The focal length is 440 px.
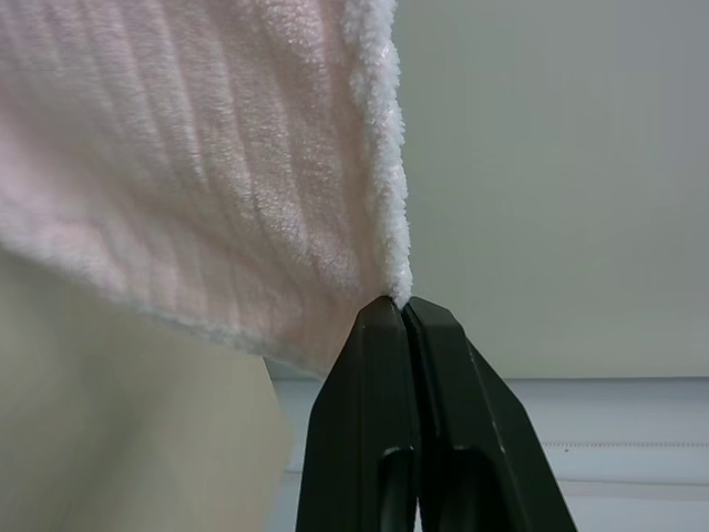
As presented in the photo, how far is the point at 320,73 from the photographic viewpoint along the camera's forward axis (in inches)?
3.11

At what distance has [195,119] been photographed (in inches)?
3.79

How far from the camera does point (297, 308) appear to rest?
11.2cm

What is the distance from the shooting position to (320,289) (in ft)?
0.336

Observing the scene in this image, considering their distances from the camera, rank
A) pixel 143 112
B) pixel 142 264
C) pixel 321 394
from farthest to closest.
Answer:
pixel 142 264 > pixel 143 112 > pixel 321 394

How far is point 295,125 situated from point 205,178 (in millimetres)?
28

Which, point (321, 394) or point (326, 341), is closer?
point (321, 394)

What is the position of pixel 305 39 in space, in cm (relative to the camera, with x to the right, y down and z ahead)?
(-0.8, -4.0, 7.7)

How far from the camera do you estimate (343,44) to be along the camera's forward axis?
0.073 m

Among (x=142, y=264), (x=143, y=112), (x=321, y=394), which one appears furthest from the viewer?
(x=142, y=264)

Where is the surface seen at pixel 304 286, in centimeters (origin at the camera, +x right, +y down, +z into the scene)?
(-1.1, 0.5, 10.6)

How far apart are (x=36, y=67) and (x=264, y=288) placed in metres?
0.082

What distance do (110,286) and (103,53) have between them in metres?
0.077

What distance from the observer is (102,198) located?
14.7 centimetres

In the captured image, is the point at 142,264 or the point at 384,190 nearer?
the point at 384,190

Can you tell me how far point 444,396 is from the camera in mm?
65

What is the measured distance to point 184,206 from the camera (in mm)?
117

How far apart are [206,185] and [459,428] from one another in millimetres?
78

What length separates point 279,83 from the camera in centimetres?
8.5

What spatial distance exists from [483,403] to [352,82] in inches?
2.21

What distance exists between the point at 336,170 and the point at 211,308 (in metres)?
0.064

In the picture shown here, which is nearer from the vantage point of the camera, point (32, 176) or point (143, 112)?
point (143, 112)

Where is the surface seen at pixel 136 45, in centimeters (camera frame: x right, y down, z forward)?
(-4.6, -4.7, 9.3)
